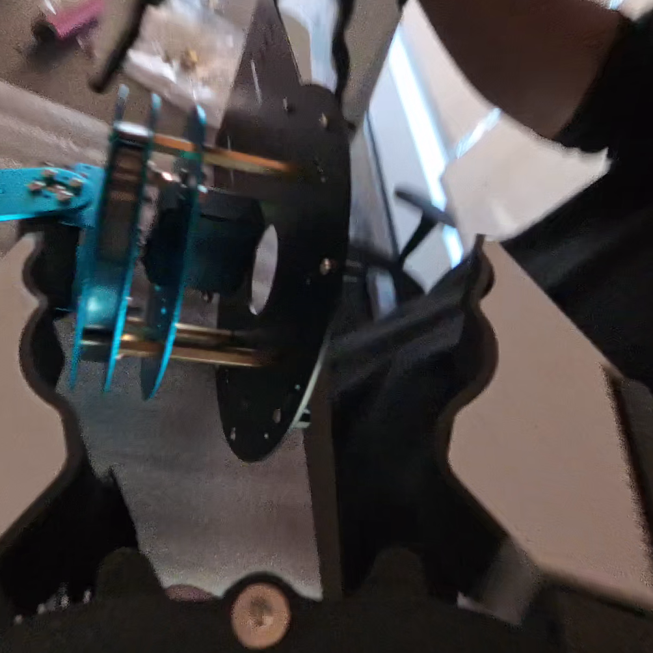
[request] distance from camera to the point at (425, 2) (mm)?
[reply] 324
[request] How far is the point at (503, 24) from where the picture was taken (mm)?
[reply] 326
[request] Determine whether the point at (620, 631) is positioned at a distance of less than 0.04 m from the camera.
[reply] No.
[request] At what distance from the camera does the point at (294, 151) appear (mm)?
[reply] 187
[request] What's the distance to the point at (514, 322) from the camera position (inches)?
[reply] 4.0
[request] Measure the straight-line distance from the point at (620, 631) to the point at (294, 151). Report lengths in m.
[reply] 0.164
